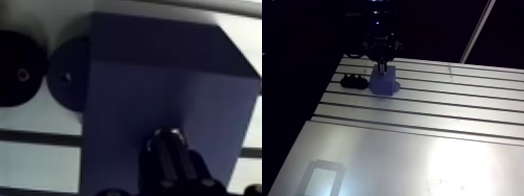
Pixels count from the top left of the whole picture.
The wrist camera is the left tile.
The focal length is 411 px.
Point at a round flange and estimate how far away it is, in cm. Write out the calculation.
Pixel: (66, 87)
Endpoints: (66, 107), (70, 39)
Size in the image = sqrt((70 - 66)^2 + (107 - 39)^2) = 68 px
Physical size ≈ 4.0 cm
Depth = focal length * physical size / size in the image = 411 * 4.0 / 68 = 24.2 cm
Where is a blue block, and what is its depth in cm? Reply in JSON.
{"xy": [163, 82], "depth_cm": 16.7}
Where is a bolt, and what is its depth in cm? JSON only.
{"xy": [170, 148], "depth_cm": 16.5}
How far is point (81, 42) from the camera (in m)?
0.225
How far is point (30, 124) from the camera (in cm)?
25.9
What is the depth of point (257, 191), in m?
0.130
